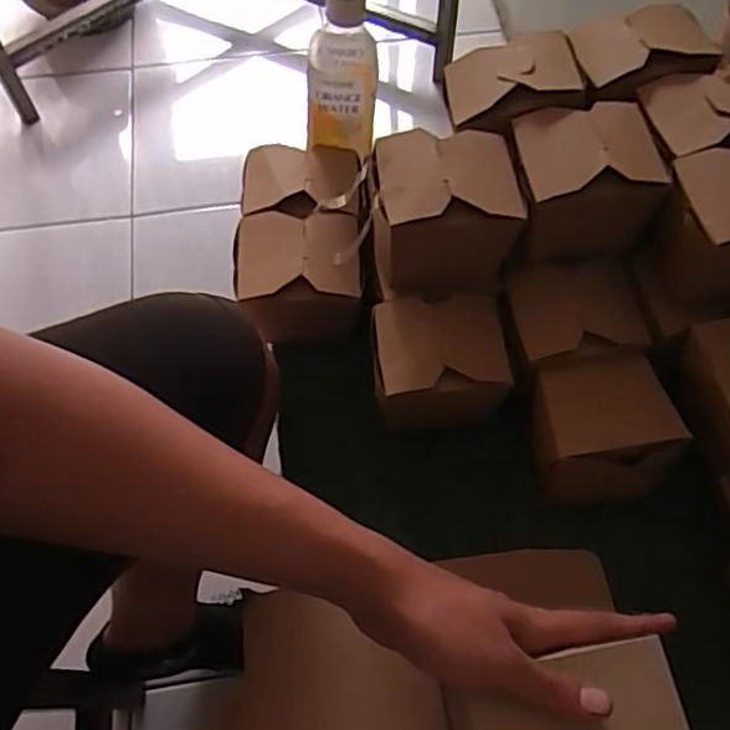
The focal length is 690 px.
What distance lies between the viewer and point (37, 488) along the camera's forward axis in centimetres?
35.5

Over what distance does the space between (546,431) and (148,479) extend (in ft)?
1.067

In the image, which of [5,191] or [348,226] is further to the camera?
[5,191]

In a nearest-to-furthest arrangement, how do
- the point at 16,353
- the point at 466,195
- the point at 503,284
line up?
the point at 16,353 → the point at 466,195 → the point at 503,284

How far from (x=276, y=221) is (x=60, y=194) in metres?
1.071

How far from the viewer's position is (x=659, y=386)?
526mm

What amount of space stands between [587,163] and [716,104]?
0.385 ft

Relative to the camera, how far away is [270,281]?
0.553m

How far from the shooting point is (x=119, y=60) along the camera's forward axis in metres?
1.550

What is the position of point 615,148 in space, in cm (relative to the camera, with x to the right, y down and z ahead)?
(18.0, -15.4, 50.5)

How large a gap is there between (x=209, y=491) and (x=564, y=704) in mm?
225

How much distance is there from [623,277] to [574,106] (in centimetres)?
13.3

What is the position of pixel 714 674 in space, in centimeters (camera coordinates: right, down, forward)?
(25.7, 22.8, 48.7)

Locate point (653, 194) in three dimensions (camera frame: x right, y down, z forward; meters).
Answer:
(0.202, -0.119, 0.491)

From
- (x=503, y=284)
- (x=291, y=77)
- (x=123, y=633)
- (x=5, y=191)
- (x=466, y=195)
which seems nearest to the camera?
(x=466, y=195)

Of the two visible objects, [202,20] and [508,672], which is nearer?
[508,672]

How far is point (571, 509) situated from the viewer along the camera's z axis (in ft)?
1.818

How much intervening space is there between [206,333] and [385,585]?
8.71 inches

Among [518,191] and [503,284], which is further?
[503,284]

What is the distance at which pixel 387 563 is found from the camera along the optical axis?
370mm

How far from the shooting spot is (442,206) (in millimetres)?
474

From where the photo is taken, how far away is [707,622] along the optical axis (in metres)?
0.504

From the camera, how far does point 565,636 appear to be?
398mm
